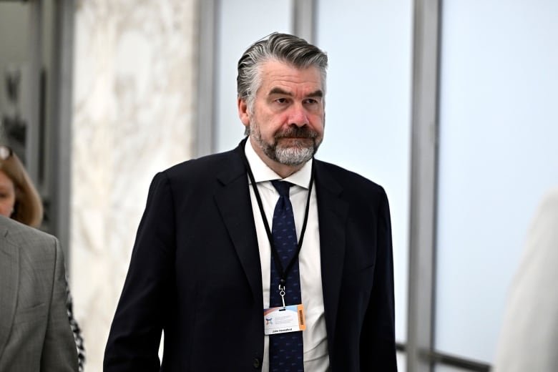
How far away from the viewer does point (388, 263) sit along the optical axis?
6.56m

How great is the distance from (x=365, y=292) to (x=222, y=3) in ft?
29.2

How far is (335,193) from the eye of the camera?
6465mm

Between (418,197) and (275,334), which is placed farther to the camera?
(418,197)

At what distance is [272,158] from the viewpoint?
20.4ft

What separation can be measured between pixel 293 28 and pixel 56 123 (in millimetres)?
5676

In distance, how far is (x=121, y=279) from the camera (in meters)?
14.9

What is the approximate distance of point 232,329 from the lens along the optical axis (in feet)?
19.3

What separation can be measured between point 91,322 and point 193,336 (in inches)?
380

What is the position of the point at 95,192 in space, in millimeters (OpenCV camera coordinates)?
(-1637, 54, 15805)

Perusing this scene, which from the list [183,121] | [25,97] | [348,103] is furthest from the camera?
[25,97]

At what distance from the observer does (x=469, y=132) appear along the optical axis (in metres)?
9.42

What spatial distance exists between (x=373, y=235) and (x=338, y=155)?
513cm

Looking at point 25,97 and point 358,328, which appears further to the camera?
point 25,97

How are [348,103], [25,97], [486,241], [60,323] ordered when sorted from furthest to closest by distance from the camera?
[25,97]
[348,103]
[486,241]
[60,323]

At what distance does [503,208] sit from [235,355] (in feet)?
11.1

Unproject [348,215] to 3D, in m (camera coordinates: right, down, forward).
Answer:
(0.25, 0.11, 6.40)

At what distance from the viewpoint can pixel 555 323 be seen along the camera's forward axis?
298 centimetres

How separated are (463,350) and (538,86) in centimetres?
174

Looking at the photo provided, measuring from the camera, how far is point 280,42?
6.32 meters

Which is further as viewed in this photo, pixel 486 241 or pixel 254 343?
pixel 486 241

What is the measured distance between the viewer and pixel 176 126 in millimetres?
15039

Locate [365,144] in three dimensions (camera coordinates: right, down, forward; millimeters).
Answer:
(540, -262, 11094)
